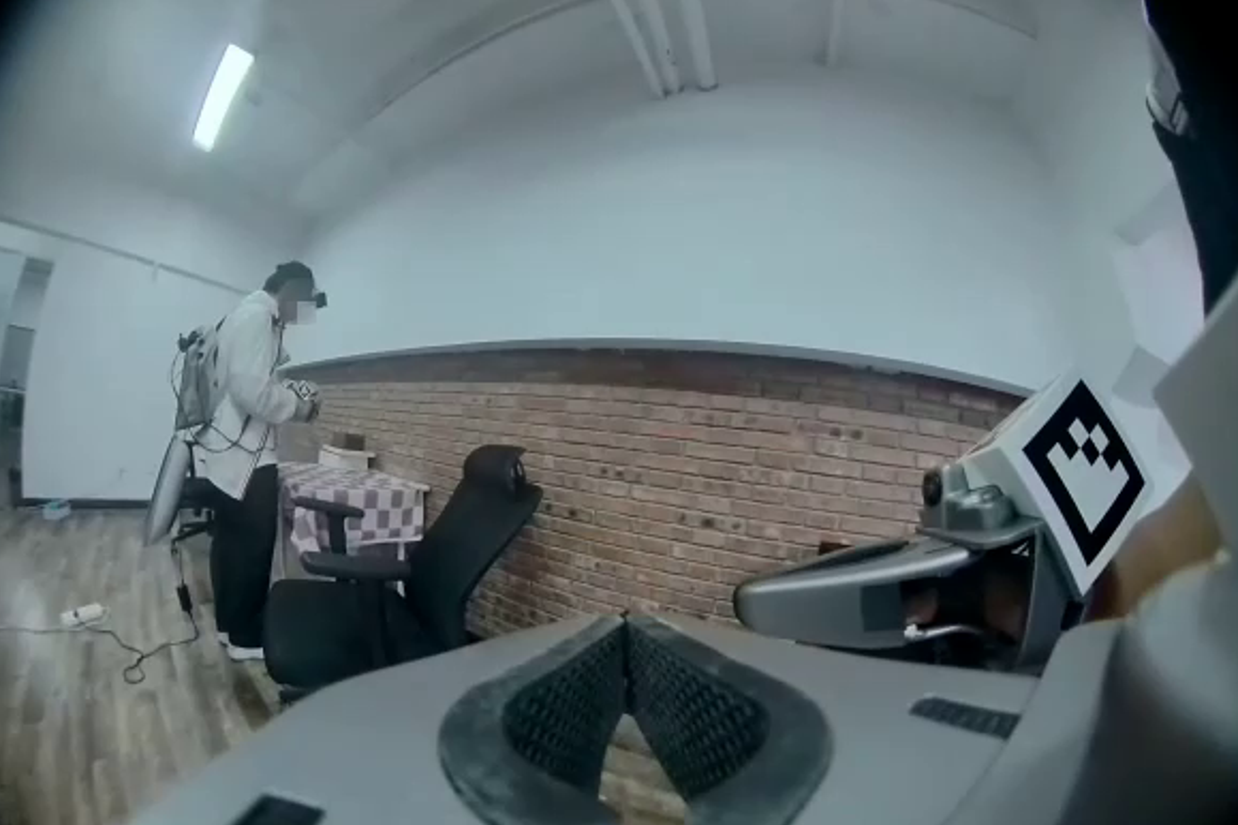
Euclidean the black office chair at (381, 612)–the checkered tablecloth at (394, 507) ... 850 mm
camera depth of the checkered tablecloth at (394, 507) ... 1278 mm
